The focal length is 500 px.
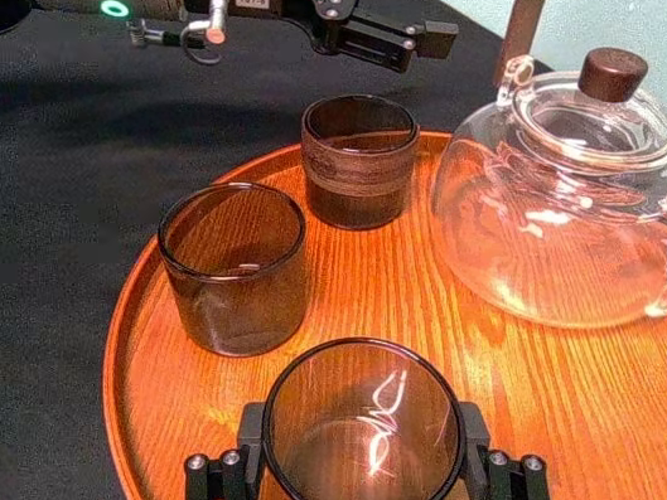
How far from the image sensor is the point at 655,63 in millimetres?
421

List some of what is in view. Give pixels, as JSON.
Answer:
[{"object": "glass", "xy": [363, 430]}]

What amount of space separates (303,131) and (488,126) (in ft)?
0.353

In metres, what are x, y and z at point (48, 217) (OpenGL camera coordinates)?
(-0.184, 0.021, -0.323)

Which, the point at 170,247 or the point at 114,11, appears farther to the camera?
the point at 114,11

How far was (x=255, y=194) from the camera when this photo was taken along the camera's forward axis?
258 millimetres

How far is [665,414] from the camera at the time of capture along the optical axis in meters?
0.225

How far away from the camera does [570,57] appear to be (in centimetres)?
50.6

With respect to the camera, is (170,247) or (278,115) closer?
(170,247)

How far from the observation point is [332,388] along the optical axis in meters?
0.189

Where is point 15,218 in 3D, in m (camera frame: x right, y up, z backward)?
(-0.204, 0.020, -0.322)

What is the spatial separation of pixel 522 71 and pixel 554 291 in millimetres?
121

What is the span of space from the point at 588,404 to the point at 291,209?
6.71 inches

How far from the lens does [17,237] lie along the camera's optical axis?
0.309 metres

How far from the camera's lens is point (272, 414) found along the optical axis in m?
0.170

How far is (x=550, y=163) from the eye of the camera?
0.234 meters

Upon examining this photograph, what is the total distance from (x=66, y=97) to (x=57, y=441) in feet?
1.096
